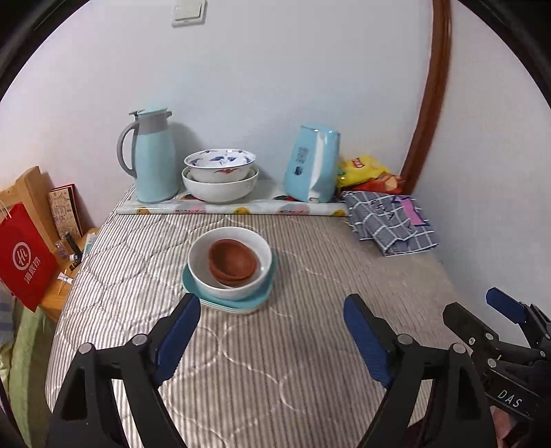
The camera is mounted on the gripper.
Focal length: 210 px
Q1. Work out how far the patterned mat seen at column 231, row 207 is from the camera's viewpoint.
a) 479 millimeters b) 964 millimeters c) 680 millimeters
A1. a

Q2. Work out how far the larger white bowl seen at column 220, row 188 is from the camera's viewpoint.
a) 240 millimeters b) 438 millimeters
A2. b

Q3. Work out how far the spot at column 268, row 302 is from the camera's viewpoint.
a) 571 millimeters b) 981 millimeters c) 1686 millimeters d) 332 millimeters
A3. d

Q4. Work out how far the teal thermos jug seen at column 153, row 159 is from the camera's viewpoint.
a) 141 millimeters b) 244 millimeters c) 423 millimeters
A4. c

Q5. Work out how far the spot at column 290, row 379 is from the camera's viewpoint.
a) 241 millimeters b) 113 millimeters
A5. a

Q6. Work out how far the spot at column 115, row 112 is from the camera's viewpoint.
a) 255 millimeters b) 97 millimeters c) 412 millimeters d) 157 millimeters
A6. c

